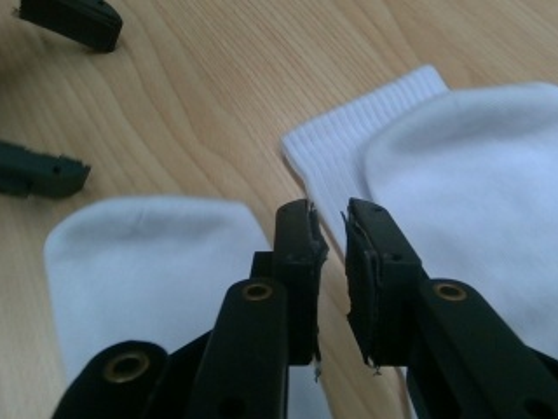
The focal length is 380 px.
distance from the flat sock seen at <145, 262> to the folded sock seen at <520, 201> is roughly 5.4 inches
A straight line from the point at <190, 215> to the point at <476, 294> would be 3.8 inches long.
The camera sees the flat sock seen at <145, 262> at a depth of 5.6 inches.
By my estimate, the point at <426, 103> is 5.0 inches from the camera.
Relative to the camera, the folded sock seen at <520, 201> sits at a depth of 5.0 inches.
